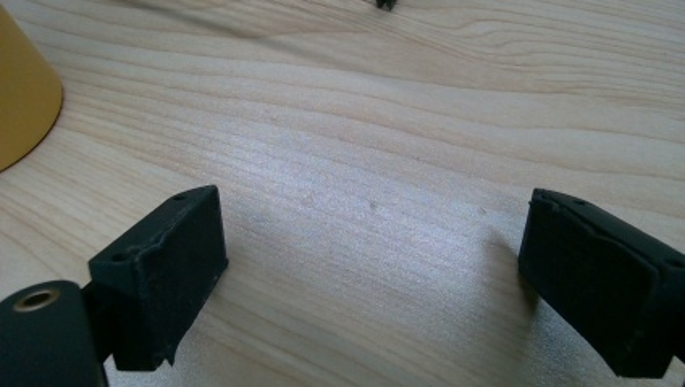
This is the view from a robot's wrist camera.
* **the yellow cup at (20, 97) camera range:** 108 mm
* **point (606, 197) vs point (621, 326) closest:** Point (621, 326)
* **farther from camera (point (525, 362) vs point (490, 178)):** Point (490, 178)
